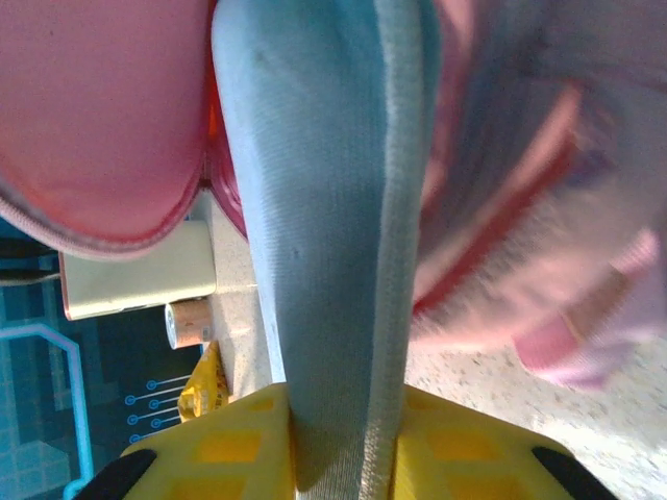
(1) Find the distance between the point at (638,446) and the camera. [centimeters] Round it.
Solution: 16 cm
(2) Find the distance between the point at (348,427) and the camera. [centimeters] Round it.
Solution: 7 cm
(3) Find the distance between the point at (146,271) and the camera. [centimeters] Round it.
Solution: 59 cm
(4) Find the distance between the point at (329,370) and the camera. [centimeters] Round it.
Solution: 7 cm
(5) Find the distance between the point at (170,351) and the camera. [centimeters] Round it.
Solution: 79 cm
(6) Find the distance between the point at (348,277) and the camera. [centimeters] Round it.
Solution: 7 cm
